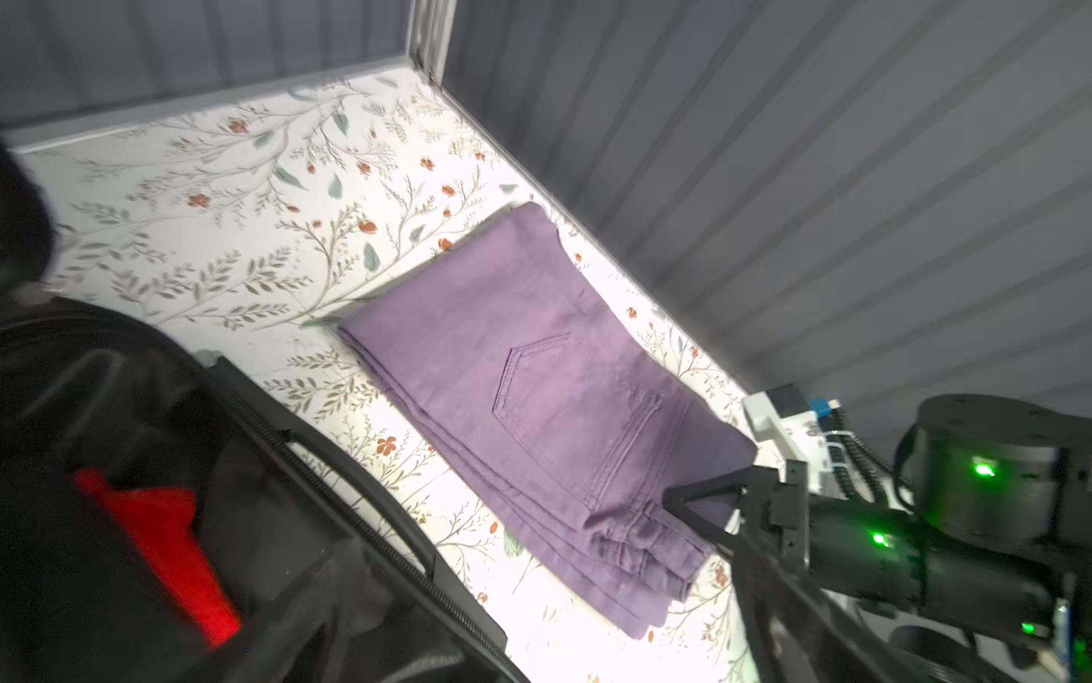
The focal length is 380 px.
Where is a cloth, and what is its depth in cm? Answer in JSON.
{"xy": [495, 347], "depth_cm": 36.2}
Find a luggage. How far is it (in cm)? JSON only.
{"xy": [111, 402], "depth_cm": 19.6}
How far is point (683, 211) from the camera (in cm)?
48.2
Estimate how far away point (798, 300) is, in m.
0.46
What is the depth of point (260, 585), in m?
0.19
